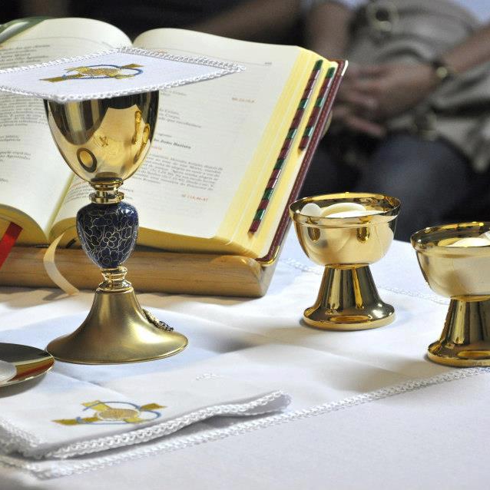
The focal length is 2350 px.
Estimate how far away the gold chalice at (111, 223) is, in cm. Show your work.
Opposite edges: (97, 99), (118, 363)
Real span ≈ 19.7 cm
Span in pixels = sqrt((118 - 97)^2 + (363 - 99)^2) = 265 px
Distance from the camera = focal length * real span / span in pixels = 2350 * 19.7 / 265 = 174.7 cm
